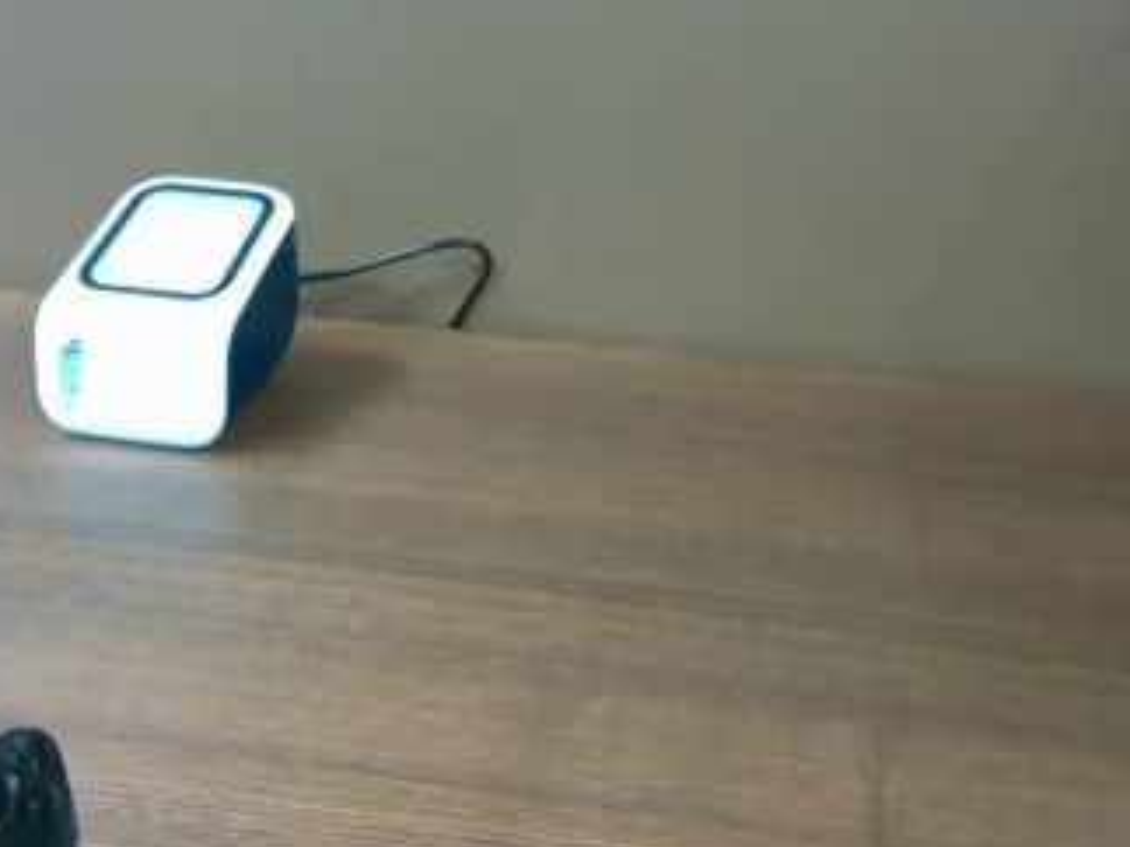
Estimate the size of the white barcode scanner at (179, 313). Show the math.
Actual size ~ 11.1 cm
Edges: (40, 313), (295, 313)
Size in pixels = 295 - 40 = 255 px
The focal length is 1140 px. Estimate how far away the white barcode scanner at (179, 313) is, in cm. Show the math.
Depth = focal length * actual size / size in pixels = 1140 * 11.1 / 255 = 49.6 cm
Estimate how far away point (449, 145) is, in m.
0.618
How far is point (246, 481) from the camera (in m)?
0.491
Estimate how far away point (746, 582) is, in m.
0.450
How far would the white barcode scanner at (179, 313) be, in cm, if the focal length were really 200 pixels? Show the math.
Depth = focal length * actual size / size in pixels = 200 * 11.1 / 255 = 8.7 cm
